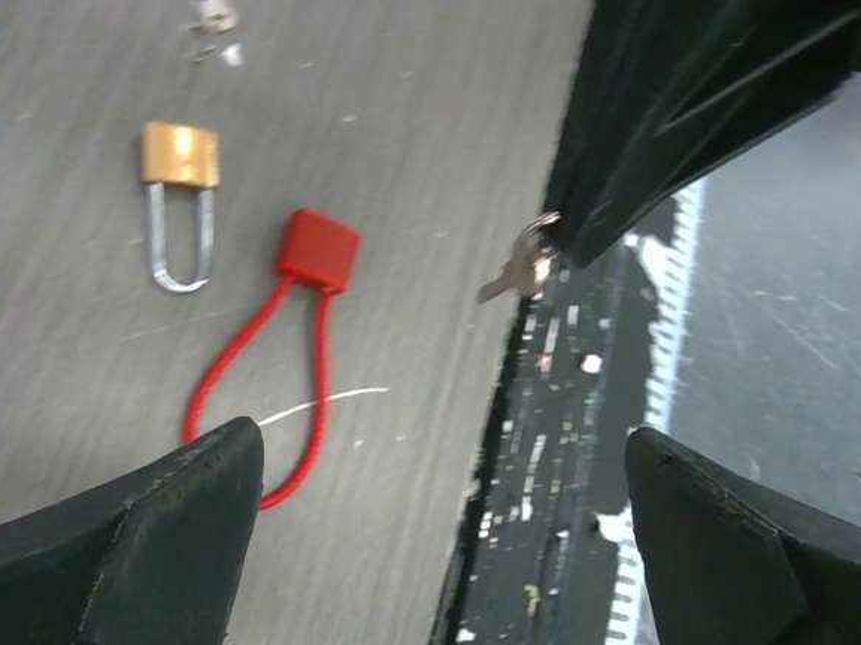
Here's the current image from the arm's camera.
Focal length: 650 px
Input: What direction, left or right, puts the gripper in line with the brass padlock near [179, 157]?
Output: left
Input: How far past the fingertips, in the pointing direction, is the brass padlock near [179, 157]? In cm, please. Leave out the unit.
Output: 16.3
